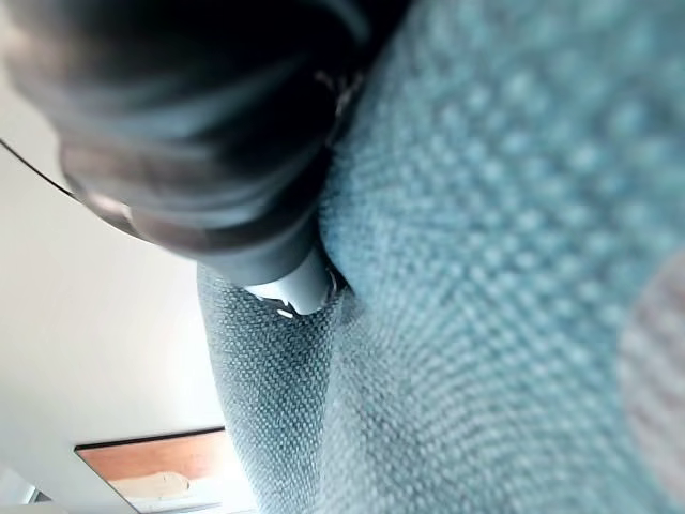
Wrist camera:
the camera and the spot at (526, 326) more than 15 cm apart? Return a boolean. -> false
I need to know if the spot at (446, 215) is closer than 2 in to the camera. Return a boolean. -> false
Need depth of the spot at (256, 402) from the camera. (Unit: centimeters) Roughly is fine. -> 13 cm
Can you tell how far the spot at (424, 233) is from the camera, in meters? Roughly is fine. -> 0.07 m
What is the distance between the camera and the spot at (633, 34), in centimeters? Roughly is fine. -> 4 cm
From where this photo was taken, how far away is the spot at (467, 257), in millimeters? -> 68 mm
